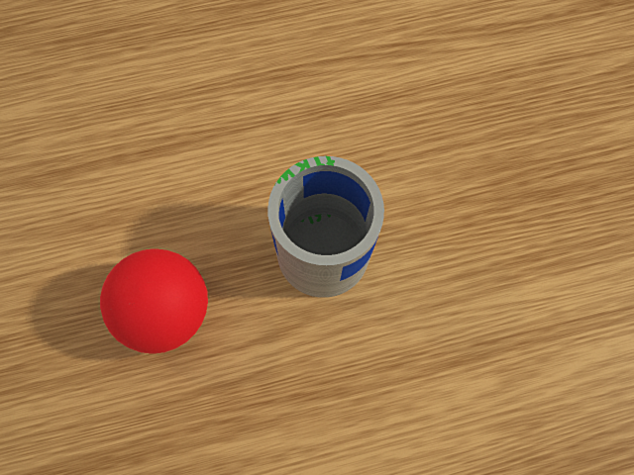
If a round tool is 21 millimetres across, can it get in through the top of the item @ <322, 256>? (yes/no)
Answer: Yes
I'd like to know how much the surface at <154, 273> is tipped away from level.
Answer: 22°
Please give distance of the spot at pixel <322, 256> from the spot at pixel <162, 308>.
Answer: 82 millimetres
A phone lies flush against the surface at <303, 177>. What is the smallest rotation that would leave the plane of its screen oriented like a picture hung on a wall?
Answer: 1°
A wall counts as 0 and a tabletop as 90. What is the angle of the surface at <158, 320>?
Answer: 53°
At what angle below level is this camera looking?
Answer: 73°
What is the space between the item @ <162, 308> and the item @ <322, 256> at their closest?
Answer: 41 millimetres
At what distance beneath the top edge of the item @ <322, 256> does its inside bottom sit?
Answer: 69 millimetres
